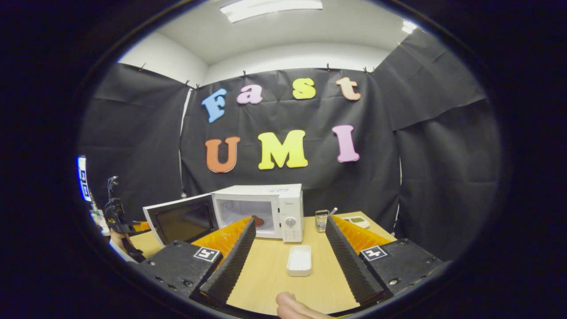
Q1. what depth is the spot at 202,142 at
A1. 102.8 cm.

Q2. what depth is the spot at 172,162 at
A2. 88.8 cm.

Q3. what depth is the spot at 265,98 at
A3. 108.3 cm.

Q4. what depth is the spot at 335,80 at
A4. 101.9 cm.

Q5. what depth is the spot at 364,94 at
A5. 93.9 cm.

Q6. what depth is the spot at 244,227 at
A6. 12.3 cm.

